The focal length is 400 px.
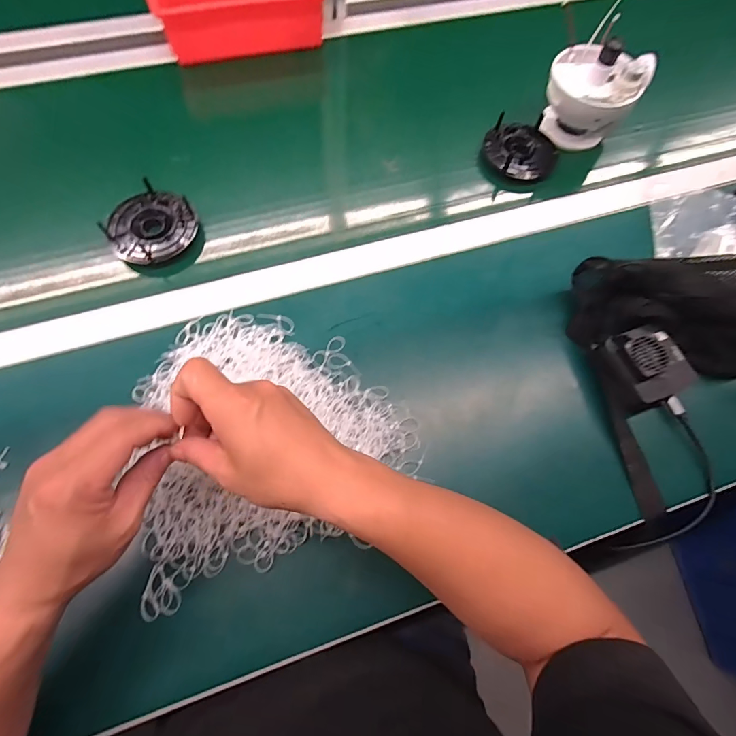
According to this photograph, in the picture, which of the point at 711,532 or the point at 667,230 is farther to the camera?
the point at 711,532

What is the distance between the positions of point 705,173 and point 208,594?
79.6cm

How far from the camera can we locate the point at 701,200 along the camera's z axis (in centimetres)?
52.3

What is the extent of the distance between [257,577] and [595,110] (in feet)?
2.190

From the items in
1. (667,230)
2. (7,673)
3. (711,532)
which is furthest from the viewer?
(711,532)

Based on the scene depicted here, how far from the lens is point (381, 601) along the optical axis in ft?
1.186

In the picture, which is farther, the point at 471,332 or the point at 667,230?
the point at 667,230

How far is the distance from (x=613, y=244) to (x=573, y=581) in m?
0.420

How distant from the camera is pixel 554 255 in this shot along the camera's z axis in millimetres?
505

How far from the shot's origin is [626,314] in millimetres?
429

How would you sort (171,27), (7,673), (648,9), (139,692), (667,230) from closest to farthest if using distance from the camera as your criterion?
(7,673) → (139,692) → (667,230) → (171,27) → (648,9)

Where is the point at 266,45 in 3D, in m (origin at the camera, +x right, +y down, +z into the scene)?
(-0.156, -0.494, 0.612)

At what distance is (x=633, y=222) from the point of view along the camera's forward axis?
0.522m

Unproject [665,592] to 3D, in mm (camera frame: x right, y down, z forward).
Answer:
(811, 611, 1091)

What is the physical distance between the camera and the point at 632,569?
1.152 meters

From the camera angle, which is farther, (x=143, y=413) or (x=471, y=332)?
(x=471, y=332)

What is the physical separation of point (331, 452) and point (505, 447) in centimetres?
22.8

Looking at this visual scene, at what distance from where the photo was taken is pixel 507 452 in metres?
0.419

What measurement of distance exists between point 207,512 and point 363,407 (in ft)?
0.579

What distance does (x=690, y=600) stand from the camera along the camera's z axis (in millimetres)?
1043

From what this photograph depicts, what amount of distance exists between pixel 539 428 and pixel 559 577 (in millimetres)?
178

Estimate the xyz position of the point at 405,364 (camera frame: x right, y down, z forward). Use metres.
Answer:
(0.041, -0.003, 0.442)

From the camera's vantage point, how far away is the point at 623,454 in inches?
16.21
